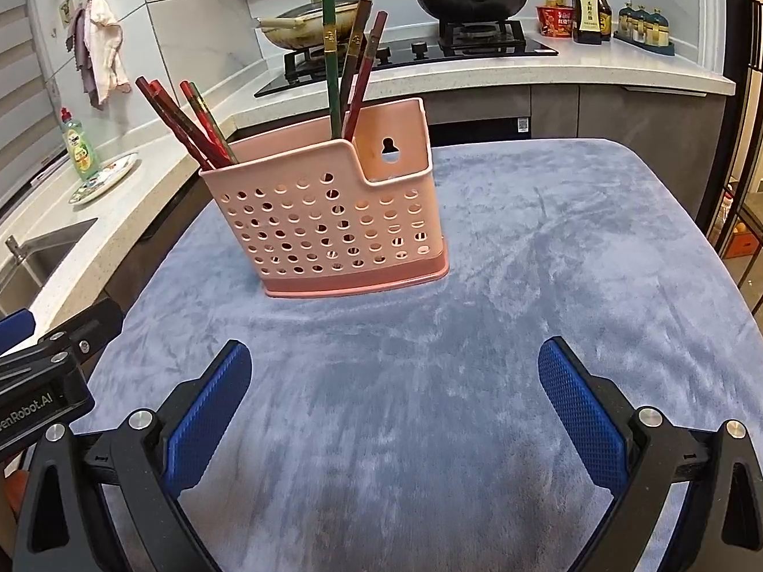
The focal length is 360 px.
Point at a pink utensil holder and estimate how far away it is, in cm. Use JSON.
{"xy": [327, 217], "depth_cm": 27.3}
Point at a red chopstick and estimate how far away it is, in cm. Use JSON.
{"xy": [372, 51], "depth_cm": 24.0}
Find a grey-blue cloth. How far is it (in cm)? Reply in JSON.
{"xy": [394, 458], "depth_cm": 20.0}
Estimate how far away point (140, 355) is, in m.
0.30
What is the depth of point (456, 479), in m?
0.18
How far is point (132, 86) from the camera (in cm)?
66.2
